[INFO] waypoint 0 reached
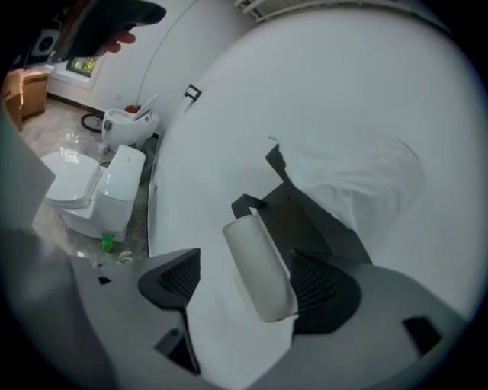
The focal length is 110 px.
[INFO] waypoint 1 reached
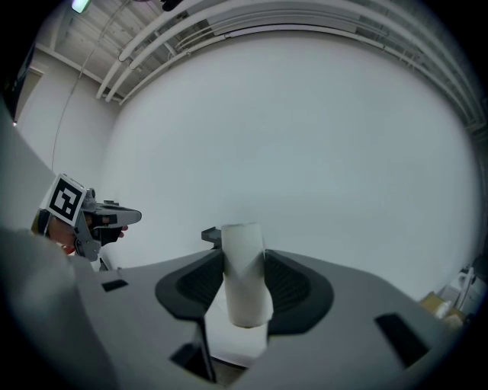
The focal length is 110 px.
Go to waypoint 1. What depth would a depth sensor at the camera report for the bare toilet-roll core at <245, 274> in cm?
9.7 centimeters
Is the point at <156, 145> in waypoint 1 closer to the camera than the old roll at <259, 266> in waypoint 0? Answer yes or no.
no
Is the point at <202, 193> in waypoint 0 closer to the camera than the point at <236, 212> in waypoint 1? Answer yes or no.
yes
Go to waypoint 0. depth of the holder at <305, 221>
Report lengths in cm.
15.0 centimeters
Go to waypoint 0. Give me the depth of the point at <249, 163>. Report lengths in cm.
23.5 centimeters
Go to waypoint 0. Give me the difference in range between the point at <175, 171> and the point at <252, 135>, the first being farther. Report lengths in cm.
28.1 centimeters
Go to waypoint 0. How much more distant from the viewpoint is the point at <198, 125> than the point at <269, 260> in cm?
38.8 centimeters
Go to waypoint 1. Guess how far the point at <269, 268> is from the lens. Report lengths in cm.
9.4 centimeters
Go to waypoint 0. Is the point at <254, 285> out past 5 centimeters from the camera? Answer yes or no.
yes
